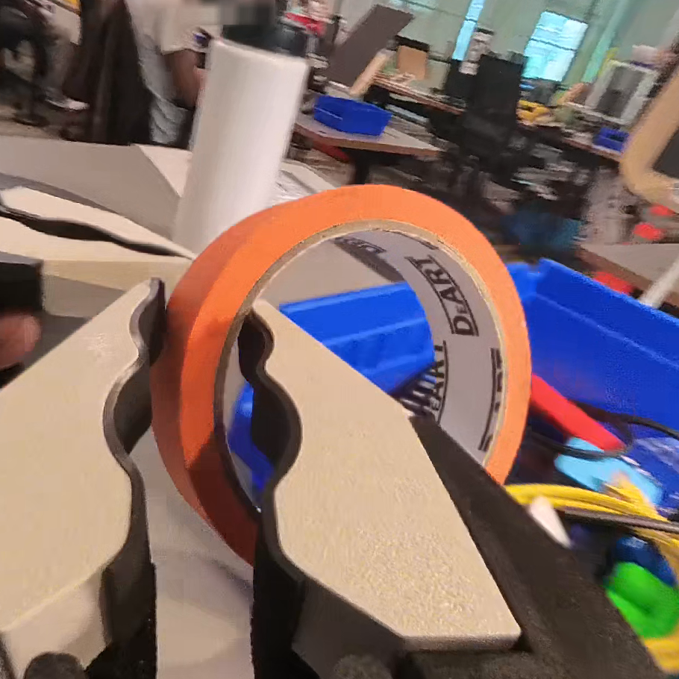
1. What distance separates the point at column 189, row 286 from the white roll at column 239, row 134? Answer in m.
Approximately 0.338 m.
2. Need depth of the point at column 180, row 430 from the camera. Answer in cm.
Approximately 12.1 cm.
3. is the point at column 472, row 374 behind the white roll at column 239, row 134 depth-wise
No.
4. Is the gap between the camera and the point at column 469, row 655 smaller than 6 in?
Yes.
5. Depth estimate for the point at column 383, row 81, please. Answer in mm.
Approximately 5132 mm.
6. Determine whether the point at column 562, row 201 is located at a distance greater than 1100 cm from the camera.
No.
